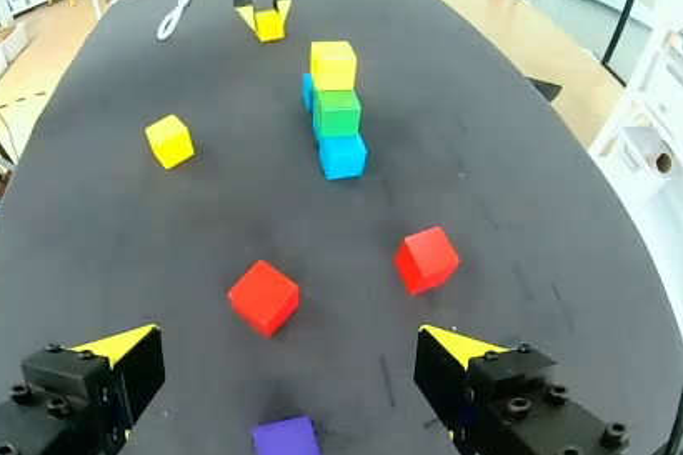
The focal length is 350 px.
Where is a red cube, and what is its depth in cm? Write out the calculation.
Location: (264, 295)
Endpoints: (245, 320), (284, 275)
Span in the image = √((284 - 245)² + (320 - 275)²) = 60 px
Actual span ≈ 3.5 cm
Depth = focal length · actual span / span in the image = 350 · 3.5 / 60 = 20.4 cm
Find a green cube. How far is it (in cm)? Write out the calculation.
Location: (337, 107)
Endpoints: (337, 90), (337, 135)
Span in the image = 135 - 90 = 45 px
Actual span ≈ 3.6 cm
Depth = focal length · actual span / span in the image = 350 · 3.6 / 45 = 28.0 cm
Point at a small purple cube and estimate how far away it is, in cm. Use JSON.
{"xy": [285, 444], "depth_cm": 14.7}
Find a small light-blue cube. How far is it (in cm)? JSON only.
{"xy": [342, 152], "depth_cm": 27.0}
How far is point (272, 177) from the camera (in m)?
0.29
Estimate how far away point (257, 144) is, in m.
0.32
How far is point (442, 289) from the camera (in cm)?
23.3
